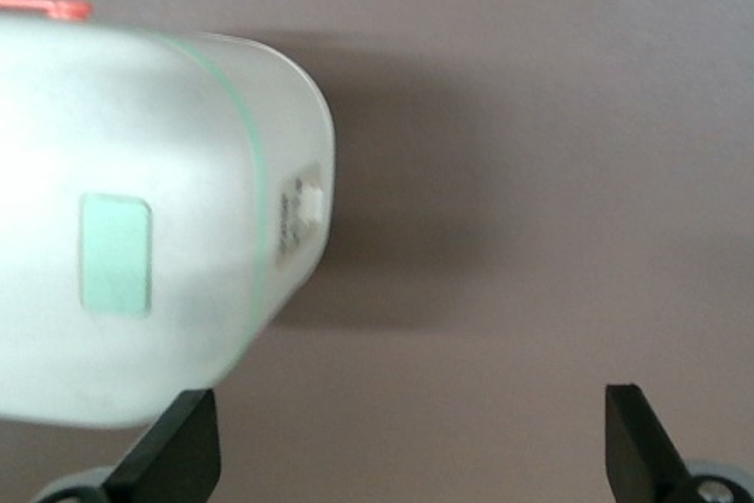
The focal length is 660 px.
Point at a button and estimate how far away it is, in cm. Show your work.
Position in the image: (118, 253)
Edges: (81, 254), (150, 254)
Apparent size = 150 - 81 = 69 px
True size ≈ 2.6 cm
Distance from the camera = focal length × true size / apparent size = 660 × 2.6 / 69 = 24.9 cm
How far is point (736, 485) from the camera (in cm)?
9.6
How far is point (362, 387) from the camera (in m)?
0.434
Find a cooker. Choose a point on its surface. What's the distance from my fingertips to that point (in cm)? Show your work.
Where the fingertips would meet: pixel (418, 382), depth ≈ 15.5 cm
Cooker: pixel (9, 140), depth ≈ 23.1 cm
Forward = object depth - fingertip depth = 23.1 - 15.5 = 7.6 cm
Right of the fingertips ≈ -15.0 cm
Down from the fingertips ≈ -5.9 cm
Straight-line distance = √(forward² + right² + down²) = √(7.6² + (-15.0)² + (-5.9)²) = 17.8 cm
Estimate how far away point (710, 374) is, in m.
0.410
